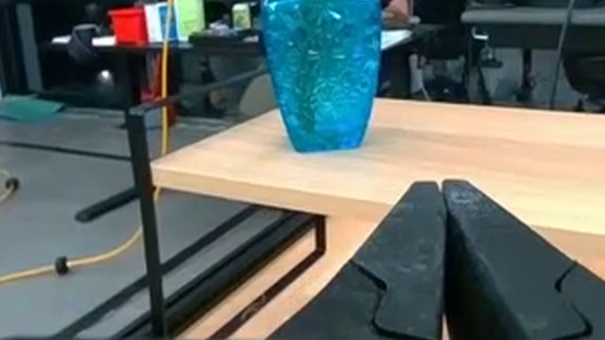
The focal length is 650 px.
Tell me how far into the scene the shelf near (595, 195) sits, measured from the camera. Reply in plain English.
In camera coordinates, the shelf near (595, 195) has a depth of 303 millimeters.
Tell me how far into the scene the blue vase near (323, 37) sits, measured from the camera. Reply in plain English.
In camera coordinates, the blue vase near (323, 37) has a depth of 365 millimeters.
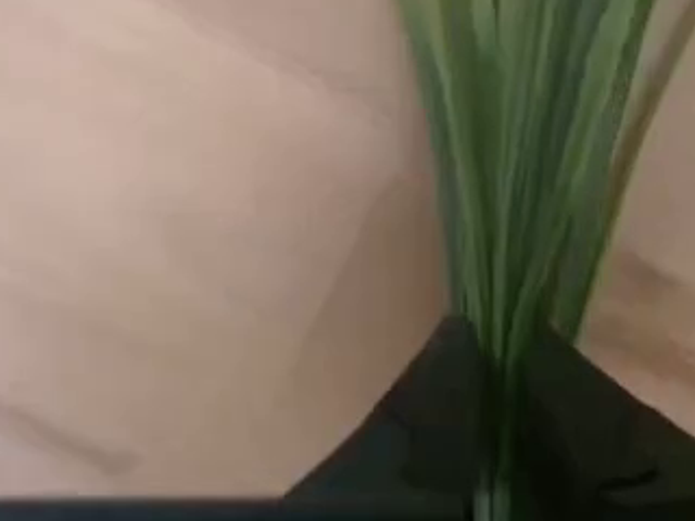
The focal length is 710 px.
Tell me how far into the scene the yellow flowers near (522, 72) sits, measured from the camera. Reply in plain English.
In camera coordinates, the yellow flowers near (522, 72) has a depth of 106 millimeters.
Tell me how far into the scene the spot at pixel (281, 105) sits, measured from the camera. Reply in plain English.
In camera coordinates, the spot at pixel (281, 105) has a depth of 109 millimeters.
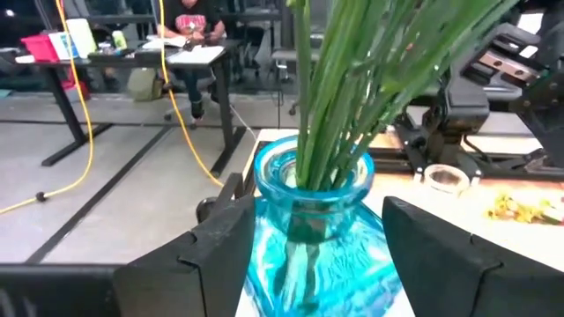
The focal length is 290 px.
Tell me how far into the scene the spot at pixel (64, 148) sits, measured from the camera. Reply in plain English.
In camera coordinates, the spot at pixel (64, 148) has a depth of 2398 millimeters.
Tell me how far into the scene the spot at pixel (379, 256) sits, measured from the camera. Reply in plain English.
In camera coordinates, the spot at pixel (379, 256) has a depth of 112 millimeters.
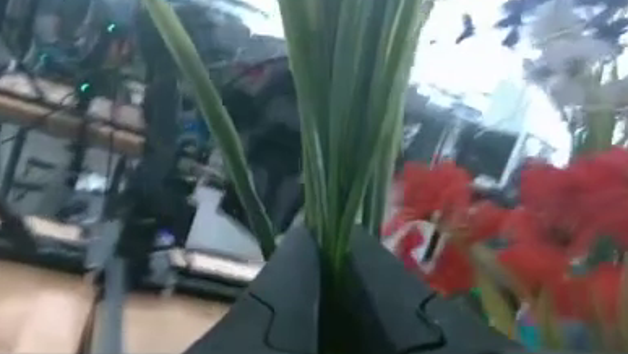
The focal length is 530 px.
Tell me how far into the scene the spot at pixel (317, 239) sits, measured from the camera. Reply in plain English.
In camera coordinates, the spot at pixel (317, 239) has a depth of 95 millimeters.
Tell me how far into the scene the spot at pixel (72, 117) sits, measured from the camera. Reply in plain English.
In camera coordinates, the spot at pixel (72, 117) has a depth of 1850 millimeters.
